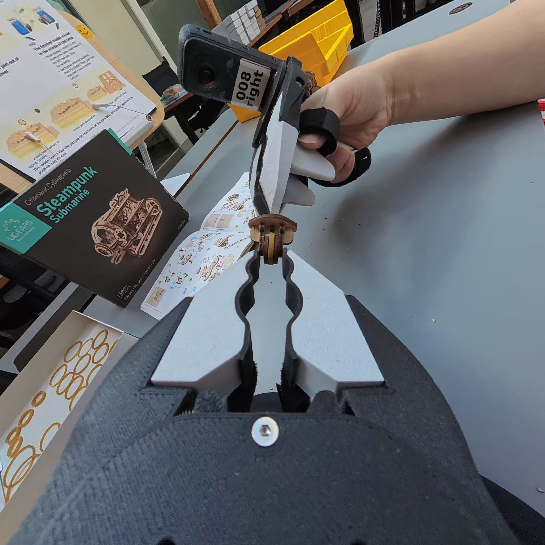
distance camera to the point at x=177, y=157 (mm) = 4331
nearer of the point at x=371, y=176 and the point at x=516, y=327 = point at x=516, y=327
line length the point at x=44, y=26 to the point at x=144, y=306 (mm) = 533
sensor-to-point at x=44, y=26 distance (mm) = 401
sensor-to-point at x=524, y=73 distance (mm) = 199
